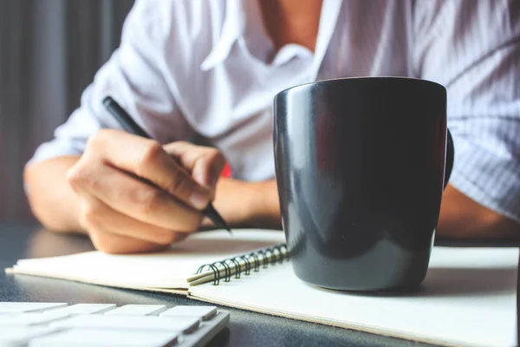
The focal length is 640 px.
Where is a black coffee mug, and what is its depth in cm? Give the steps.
Location: (362, 178)
Opposite edges: (355, 289), (367, 77)
Apparent size = √((367 - 355)² + (289 - 77)²) = 212 px
Real size ≈ 9.2 cm
Distance = focal length × real size / apparent size = 640 × 9.2 / 212 = 27.8 cm
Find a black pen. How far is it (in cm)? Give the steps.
Location: (141, 133)
Opposite edges: (105, 98), (230, 232)
Apparent size = √((230 - 105)² + (232 - 98)²) = 183 px
Real size ≈ 12.8 cm
Distance = focal length × real size / apparent size = 640 × 12.8 / 183 = 44.8 cm
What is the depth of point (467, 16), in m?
0.585
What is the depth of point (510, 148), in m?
0.534
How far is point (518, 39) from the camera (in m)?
0.577
